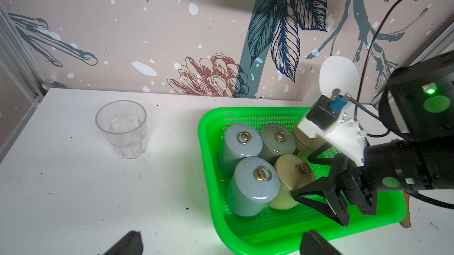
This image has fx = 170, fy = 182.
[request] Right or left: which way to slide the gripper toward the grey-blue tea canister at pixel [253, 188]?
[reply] right
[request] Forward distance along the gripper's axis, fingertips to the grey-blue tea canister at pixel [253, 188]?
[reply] 0.136 m
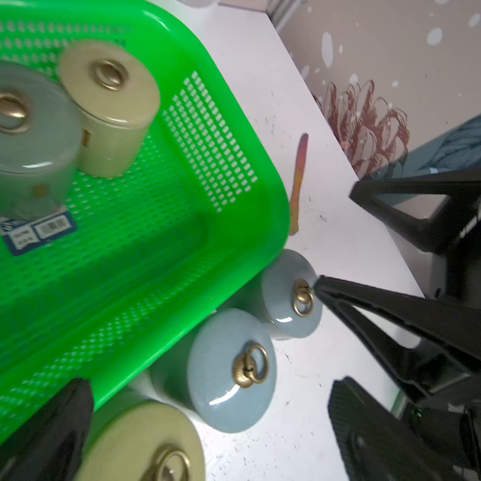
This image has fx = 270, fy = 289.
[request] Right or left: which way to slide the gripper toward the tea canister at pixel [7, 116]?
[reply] left
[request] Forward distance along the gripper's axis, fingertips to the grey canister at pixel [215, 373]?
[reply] 0.064 m
